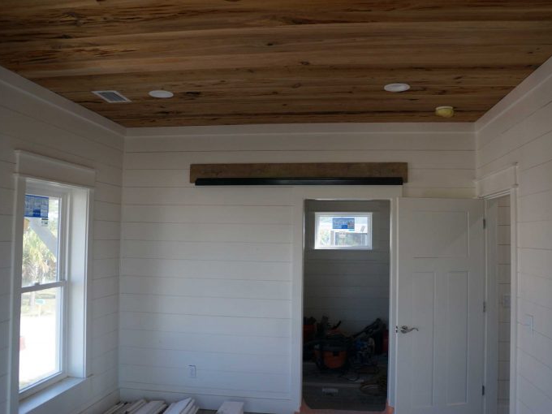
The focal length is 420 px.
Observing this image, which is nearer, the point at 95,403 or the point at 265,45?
the point at 265,45

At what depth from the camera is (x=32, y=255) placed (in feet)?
10.7

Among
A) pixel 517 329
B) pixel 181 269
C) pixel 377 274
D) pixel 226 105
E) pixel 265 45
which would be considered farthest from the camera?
pixel 377 274

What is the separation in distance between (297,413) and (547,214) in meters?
2.80

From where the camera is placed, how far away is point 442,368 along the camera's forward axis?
3612 mm

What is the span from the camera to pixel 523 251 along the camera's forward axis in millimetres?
2790

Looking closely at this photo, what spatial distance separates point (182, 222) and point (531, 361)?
3134mm

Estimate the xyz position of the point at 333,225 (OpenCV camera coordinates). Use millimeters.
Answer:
(878, 280, 6370)

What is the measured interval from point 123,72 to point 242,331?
255 cm

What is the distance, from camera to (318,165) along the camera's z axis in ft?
13.1

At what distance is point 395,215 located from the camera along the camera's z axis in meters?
3.80

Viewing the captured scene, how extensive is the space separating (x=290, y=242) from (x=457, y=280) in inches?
60.6

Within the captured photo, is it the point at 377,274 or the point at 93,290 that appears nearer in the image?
the point at 93,290

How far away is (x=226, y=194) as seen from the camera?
415 cm

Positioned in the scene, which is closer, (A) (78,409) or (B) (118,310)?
(A) (78,409)

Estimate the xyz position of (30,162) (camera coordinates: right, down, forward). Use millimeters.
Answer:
(-1744, -314, 2989)

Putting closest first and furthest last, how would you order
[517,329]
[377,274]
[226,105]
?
[517,329] < [226,105] < [377,274]

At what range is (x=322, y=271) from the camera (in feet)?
20.9

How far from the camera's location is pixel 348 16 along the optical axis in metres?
2.04

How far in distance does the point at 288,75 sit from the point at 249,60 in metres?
0.35

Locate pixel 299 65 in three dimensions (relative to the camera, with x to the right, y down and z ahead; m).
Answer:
(0.15, -0.90, 2.64)

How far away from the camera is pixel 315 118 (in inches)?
151

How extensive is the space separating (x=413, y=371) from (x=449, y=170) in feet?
6.04
